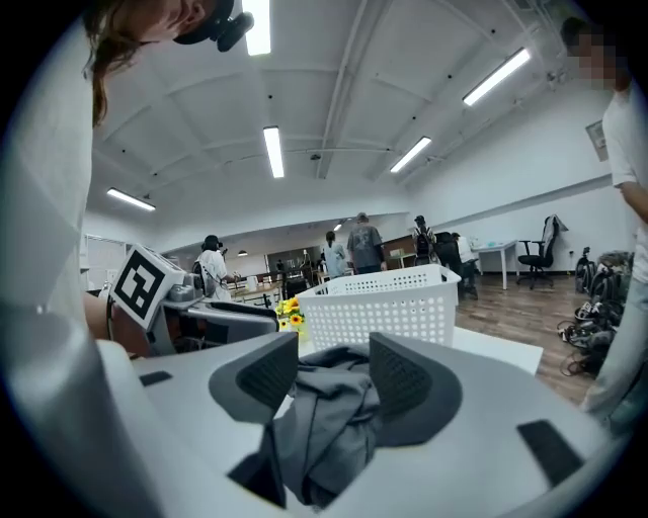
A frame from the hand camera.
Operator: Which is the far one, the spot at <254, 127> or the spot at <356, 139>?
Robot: the spot at <356, 139>
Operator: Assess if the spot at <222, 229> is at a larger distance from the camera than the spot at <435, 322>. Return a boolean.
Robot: true
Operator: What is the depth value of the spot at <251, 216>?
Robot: 12.5 ft
